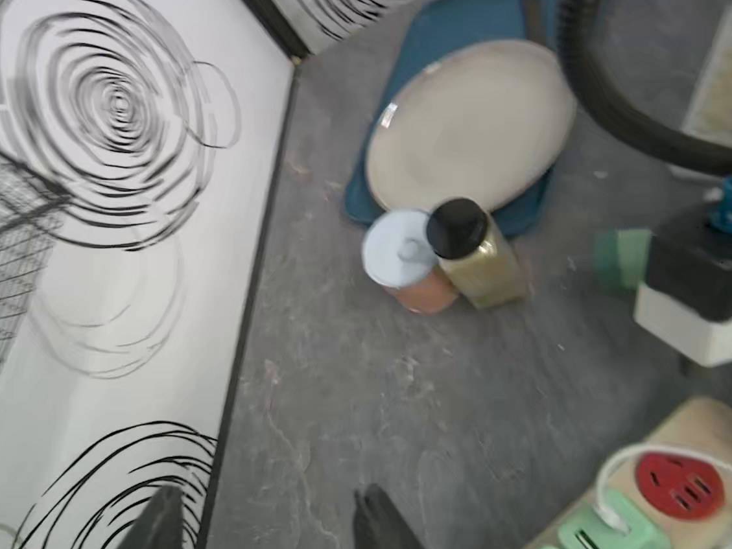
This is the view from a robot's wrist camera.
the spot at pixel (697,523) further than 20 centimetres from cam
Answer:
yes
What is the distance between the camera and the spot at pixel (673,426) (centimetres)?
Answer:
Maybe 30.7 centimetres.
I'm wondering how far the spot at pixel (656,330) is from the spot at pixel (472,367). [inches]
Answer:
Close to 8.1 inches.
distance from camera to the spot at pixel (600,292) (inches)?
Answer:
It's 14.9 inches away.
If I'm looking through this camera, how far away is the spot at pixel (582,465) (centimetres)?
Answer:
It's 34.2 centimetres away.
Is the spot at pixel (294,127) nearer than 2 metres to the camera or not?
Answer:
yes
